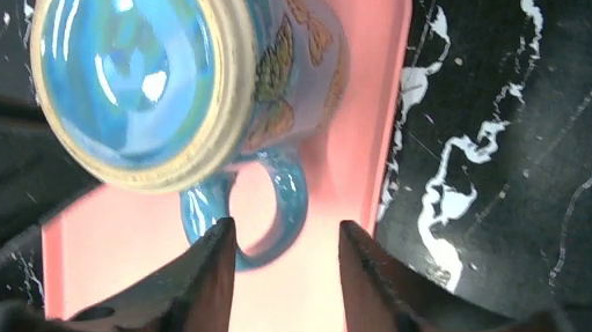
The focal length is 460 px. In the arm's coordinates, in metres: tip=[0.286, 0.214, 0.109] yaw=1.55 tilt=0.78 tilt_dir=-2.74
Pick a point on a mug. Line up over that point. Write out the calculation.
Mug: at (150, 59)
Going straight down, the gripper lands at: (355, 177)
Offset right in the picture ≈ -0.030 m
Offset up in the picture ≈ 0.054 m
Picture right, in the arm's axes = (cos(yaw), sin(yaw)) = (cos(1.55), sin(1.55)) = (0.021, 1.000)
Picture up, in the arm's axes = (-sin(yaw), cos(yaw)) = (-1.000, 0.021)
Move = offset right × picture right + offset up × picture up = -0.030 × (0.021, 1.000) + 0.054 × (-1.000, 0.021) = (-0.055, -0.029) m
New position = tip + move = (0.286, 0.214) + (-0.055, -0.029) = (0.231, 0.185) m
Length of the move = √((-0.055)² + (-0.029)²) = 0.062 m
Lined up before moving (within 0.02 m)? 0.062 ≥ 0.02, so no
